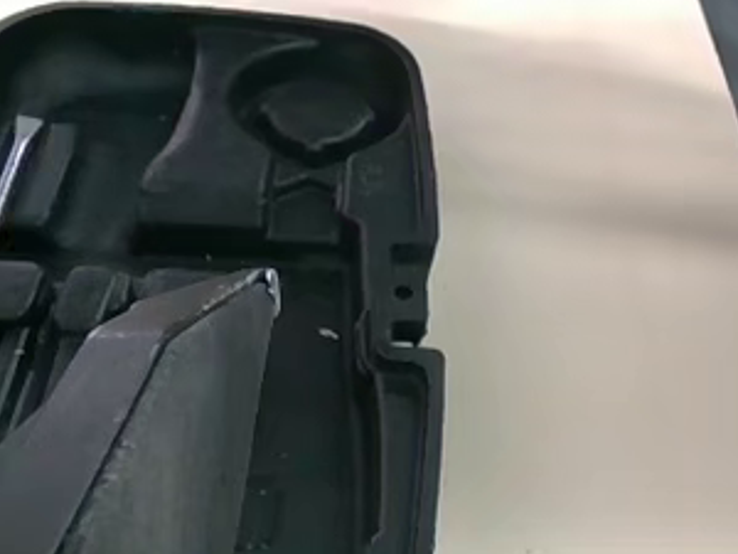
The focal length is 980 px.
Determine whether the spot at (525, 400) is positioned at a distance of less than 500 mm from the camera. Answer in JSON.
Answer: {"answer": true}
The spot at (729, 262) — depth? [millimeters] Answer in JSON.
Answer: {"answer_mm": 293}
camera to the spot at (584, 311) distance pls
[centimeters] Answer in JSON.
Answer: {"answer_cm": 27.7}
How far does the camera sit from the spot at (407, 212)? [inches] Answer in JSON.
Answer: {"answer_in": 10.7}
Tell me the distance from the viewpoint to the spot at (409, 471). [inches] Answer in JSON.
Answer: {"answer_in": 8.7}
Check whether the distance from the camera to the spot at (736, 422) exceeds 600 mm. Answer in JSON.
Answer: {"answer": false}
